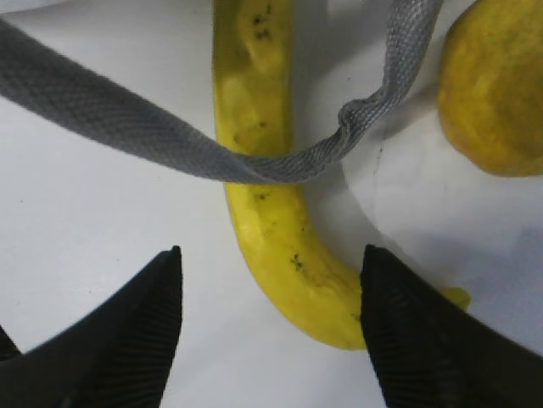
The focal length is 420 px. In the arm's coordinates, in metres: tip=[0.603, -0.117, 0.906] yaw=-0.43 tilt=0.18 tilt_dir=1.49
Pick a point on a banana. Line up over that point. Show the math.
Banana: pixel (271, 217)
Where the gripper would land: (274, 219)
Error right in the image ≈ 0.000 m
Error up in the image ≈ 0.001 m
Image right, in the arm's axes = (cos(yaw), sin(yaw)) = (cos(-0.43), sin(-0.43)) = (0.909, -0.417)
Image up, in the arm's axes = (-sin(yaw), cos(yaw)) = (0.417, 0.909)
Move = error right × image right + error up × image up = 0.000 × (0.909, -0.417) + 0.001 × (0.417, 0.909) = (0.000, 0.001) m
Goal = tip + move = (0.603, -0.117) + (0.000, 0.001) = (0.603, -0.116) m
Length of the move = √(0.000² + 0.001²) = 0.001 m
Lined up before moving (within 0.02 m)? 0.001 < 0.02, so yes
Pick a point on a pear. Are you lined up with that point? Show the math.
Pear: pixel (496, 94)
Where the gripper would land: (274, 219)
Error right in the image ≈ 0.078 m
Error up in the image ≈ 0.050 m
Image right, in the arm's axes = (cos(yaw), sin(yaw)) = (cos(-0.43), sin(-0.43)) = (0.909, -0.417)
Image up, in the arm's axes = (-sin(yaw), cos(yaw)) = (0.417, 0.909)
Move = error right × image right + error up × image up = 0.078 × (0.909, -0.417) + 0.050 × (0.417, 0.909) = (0.092, 0.013) m
Goal = tip + move = (0.603, -0.117) + (0.092, 0.013) = (0.695, -0.104) m
Length of the move = √(0.092² + 0.013²) = 0.093 m
Lined up (within 0.02 m)? 0.093 ≥ 0.02, so no
